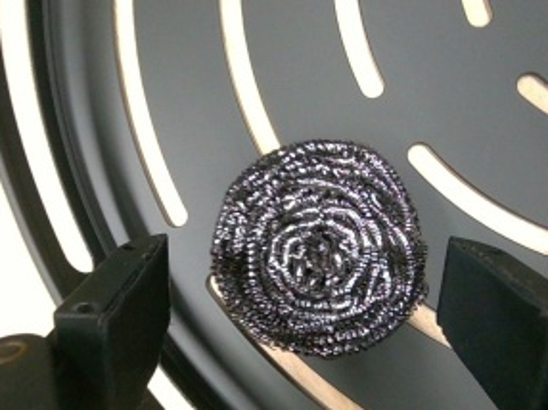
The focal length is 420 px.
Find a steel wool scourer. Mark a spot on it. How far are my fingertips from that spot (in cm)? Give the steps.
Where the fingertips would meet: pixel (296, 253), depth ≈ 11.2 cm
Steel wool scourer: pixel (319, 248), depth ≈ 10.4 cm
Ahead = object depth - fingertip depth = 10.4 - 11.2 = -0.8 cm
Right of the fingertips ≈ 0.5 cm
Down from the fingertips ≈ -0.2 cm
Straight-line distance = √(ahead² + right² + down²) = √((-0.8)² + 0.5² + (-0.2)²) = 1.0 cm
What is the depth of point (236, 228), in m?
0.11
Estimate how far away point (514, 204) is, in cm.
13.4
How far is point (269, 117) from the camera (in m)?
0.15
